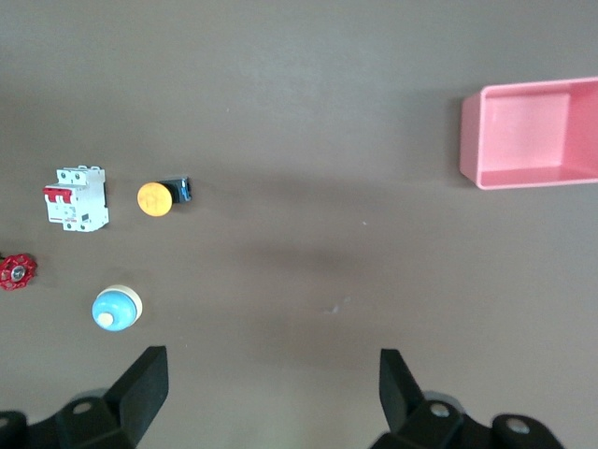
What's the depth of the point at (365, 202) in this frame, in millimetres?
Around 480mm.
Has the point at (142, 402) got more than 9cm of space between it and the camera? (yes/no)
yes
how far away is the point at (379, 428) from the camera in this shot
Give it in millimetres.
579mm, roughly.
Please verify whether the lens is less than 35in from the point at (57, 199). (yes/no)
yes
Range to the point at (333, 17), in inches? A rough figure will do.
The depth is 17in.
